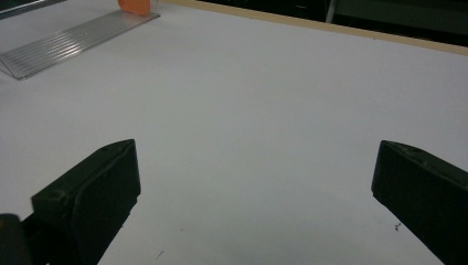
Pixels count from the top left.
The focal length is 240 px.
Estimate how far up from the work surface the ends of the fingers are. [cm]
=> Approx. 7.5 centimeters.
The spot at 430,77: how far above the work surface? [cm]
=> Approx. 0.0 centimeters.
